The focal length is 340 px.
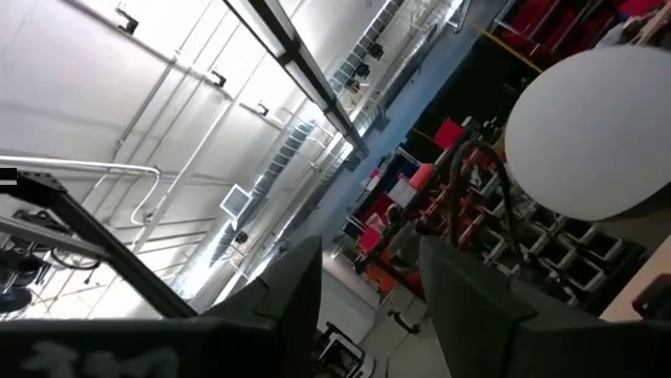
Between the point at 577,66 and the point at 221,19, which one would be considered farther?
the point at 221,19

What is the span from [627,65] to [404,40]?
4.729m

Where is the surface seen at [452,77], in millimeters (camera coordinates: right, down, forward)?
(1593, -1564, 4639)

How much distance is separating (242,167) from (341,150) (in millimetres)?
1583

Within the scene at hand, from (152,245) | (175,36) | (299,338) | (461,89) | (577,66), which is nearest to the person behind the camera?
(299,338)

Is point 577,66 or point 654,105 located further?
point 577,66

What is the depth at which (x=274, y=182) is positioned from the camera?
14.203 feet

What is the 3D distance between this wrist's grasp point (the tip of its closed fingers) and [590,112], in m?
0.366

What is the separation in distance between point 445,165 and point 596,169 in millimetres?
1778

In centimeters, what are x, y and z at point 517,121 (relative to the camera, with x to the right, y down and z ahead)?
(22.5, -8.7, 41.8)

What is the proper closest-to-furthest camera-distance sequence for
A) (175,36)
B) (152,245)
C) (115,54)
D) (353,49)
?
1. (115,54)
2. (175,36)
3. (152,245)
4. (353,49)

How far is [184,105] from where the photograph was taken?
2748mm

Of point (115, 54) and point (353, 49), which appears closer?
point (115, 54)

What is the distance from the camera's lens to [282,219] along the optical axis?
511.4cm

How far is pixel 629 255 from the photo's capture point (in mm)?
1759

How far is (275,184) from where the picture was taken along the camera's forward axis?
4.492 metres

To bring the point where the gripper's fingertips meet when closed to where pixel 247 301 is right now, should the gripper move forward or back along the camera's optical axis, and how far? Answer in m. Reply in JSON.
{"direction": "back", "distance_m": 0.046}

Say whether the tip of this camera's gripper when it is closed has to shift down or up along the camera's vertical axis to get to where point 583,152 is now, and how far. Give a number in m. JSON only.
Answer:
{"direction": "up", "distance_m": 0.059}

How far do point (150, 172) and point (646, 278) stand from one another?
123.14 inches

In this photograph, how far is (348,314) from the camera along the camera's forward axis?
5295 mm

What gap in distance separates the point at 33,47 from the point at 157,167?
139.3cm

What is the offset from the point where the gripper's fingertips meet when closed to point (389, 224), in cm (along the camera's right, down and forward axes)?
(33.4, 19.8, 210.0)

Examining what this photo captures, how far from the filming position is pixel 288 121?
13.165 ft

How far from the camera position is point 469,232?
204.8 centimetres

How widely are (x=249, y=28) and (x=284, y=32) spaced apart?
0.242 meters

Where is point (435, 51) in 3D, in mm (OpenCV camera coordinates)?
(1409, -1976, 4796)

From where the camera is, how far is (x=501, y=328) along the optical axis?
0.201 feet
